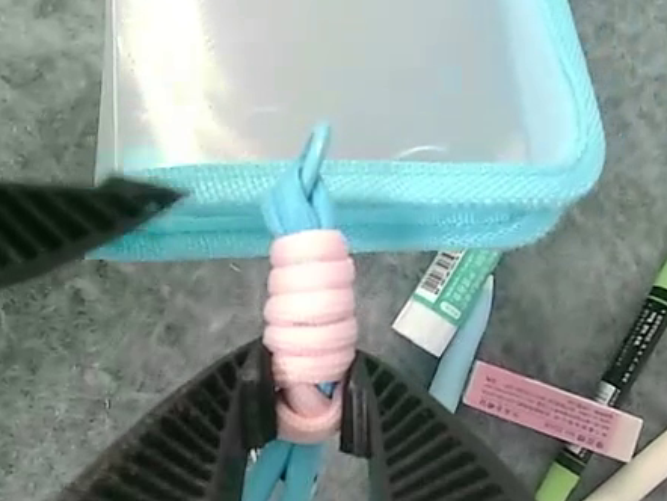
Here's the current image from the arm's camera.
How far from the camera would you say the light blue pen at pixel x=454, y=335 is?
A) 9.3 inches B) 5.2 inches
A
The pink eraser at pixel x=553, y=412 closer than 20 inches to the lens?
A) Yes B) No
A
I want to know how far the white marker at pixel x=651, y=477 is from the camera.
A) 9.6 inches B) 5.0 inches C) 2.6 inches
A
Can you tell how far the green pen at pixel x=643, y=328 is from the camera?
A) 9.7 inches B) 1.0 inches C) 4.5 inches D) 2.1 inches
A
I'd like the distance from the camera to point x=661, y=454.
A) 9.7 inches B) 4.4 inches
A
Let me know how far beyond point x=344, y=115 point x=627, y=218 sits along the viewing direction.
A) 7.9 inches B) 1.6 inches C) 4.6 inches D) 2.7 inches
B
